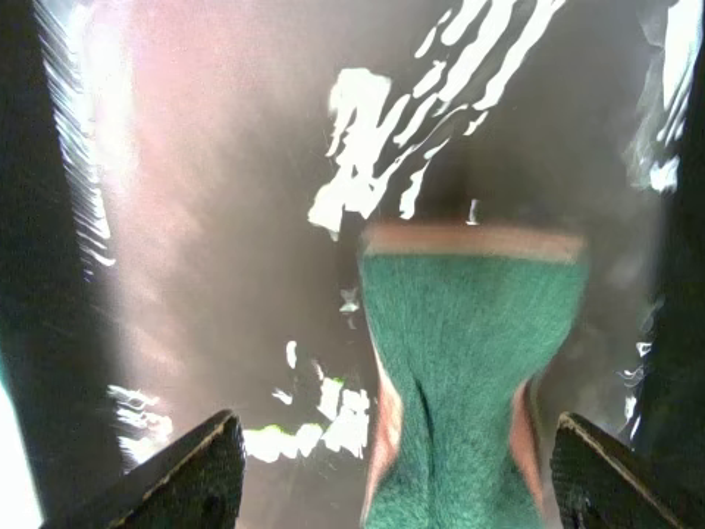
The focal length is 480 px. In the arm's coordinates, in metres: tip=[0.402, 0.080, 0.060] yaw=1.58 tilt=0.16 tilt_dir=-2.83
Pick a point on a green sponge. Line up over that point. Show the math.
Green sponge: pixel (470, 313)
Spot straight below the gripper: (402, 364)
Error right in the image ≈ 0.016 m
Error up in the image ≈ 0.015 m
Image right, in the arm's axes = (cos(yaw), sin(yaw)) = (cos(1.58), sin(1.58)) = (-0.009, 1.000)
Image up, in the arm's axes = (-sin(yaw), cos(yaw)) = (-1.000, -0.009)
Move = error right * image right + error up * image up = 0.016 * (-0.009, 1.000) + 0.015 * (-1.000, -0.009) = (-0.015, 0.016) m
Target = tip + move = (0.402, 0.080) + (-0.015, 0.016) = (0.387, 0.096) m
Length of the move = sqrt((-0.015)^2 + 0.016^2) = 0.022 m
Lined up before the move (within 0.02 m)? 0.022 >= 0.02, so no
